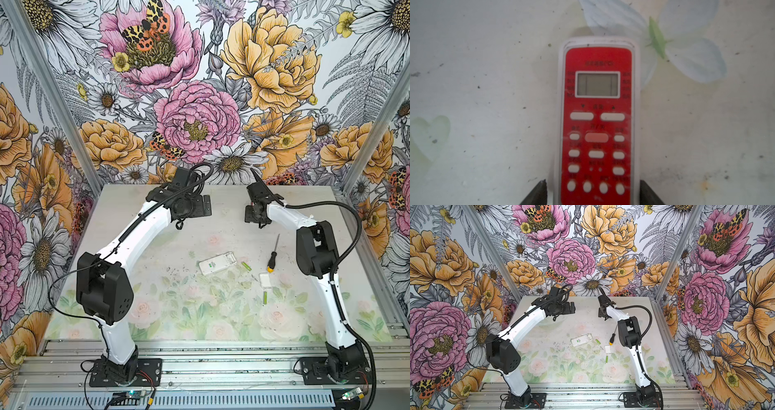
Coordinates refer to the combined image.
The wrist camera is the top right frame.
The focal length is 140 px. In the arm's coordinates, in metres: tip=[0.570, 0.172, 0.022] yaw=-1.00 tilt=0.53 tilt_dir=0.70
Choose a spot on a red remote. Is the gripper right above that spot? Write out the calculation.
Red remote: at (597, 106)
Where the gripper would land: (589, 188)
Offset right in the picture ≈ 0.006 m
Offset up in the picture ≈ 0.051 m
Picture right, in the arm's axes = (cos(yaw), sin(yaw)) = (cos(-1.00), sin(-1.00)) = (0.540, -0.841)
Picture up, in the arm's axes = (-sin(yaw), cos(yaw)) = (0.841, 0.540)
Move = offset right × picture right + offset up × picture up = 0.006 × (0.540, -0.841) + 0.051 × (0.841, 0.540) = (0.046, 0.022) m
Goal = tip + move = (0.570, 0.172) + (0.046, 0.022) = (0.616, 0.194) m
Length of the move = √(0.046² + 0.022²) = 0.051 m
Lined up (within 0.02 m)? 0.051 ≥ 0.02, so no
